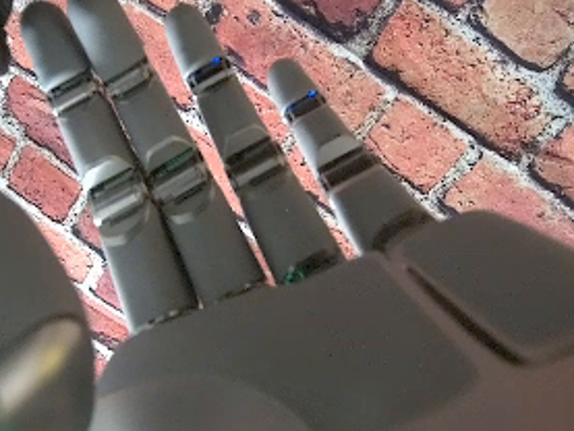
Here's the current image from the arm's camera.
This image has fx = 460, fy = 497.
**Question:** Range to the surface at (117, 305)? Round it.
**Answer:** roughly 58 centimetres

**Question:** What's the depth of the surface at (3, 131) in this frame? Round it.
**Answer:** roughly 48 centimetres

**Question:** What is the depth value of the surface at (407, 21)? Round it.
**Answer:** roughly 44 centimetres

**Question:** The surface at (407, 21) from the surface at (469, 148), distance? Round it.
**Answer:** roughly 13 centimetres

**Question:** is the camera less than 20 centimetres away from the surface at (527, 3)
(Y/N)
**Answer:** N

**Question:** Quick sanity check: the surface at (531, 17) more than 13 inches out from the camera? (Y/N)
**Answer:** Y

